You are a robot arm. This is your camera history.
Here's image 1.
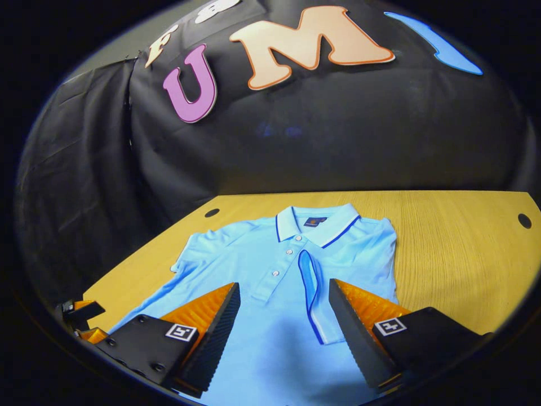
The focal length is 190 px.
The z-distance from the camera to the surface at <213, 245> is 38.0 cm.
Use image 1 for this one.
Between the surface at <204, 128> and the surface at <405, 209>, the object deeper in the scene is the surface at <204, 128>.
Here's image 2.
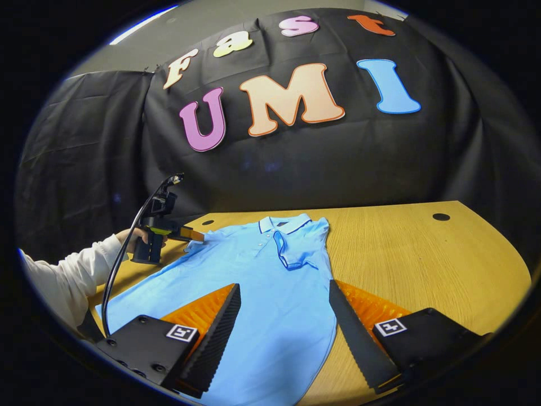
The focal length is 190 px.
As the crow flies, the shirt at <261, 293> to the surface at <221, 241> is 27.8 cm.
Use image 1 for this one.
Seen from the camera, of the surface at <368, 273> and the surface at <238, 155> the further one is the surface at <238, 155>.
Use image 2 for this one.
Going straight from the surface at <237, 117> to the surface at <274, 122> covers 16.7 cm.
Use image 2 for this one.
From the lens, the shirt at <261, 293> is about 25.8 cm away.
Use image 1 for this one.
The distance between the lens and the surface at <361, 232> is 28.2 cm.
